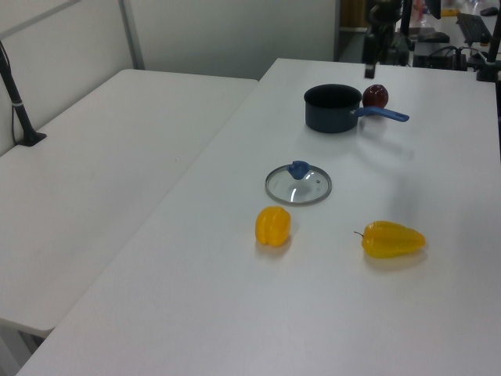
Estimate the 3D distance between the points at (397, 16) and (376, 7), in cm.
4.8
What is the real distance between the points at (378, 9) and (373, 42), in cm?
6.5
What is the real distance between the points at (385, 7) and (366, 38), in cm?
6.8
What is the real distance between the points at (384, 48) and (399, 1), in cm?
13.8
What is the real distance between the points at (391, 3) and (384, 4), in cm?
1.3
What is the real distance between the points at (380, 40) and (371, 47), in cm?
3.8
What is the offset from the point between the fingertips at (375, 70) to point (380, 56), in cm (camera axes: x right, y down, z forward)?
1.7, -3.6, 2.2
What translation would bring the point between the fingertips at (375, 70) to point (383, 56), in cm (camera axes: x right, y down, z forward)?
2.3, -3.5, 1.8
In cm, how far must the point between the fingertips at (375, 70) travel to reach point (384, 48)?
5.6
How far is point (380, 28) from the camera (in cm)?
97.9
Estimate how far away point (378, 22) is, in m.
0.972
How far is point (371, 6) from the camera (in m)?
0.964
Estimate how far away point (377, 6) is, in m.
0.960
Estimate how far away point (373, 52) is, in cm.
97.8
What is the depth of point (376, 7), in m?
0.959
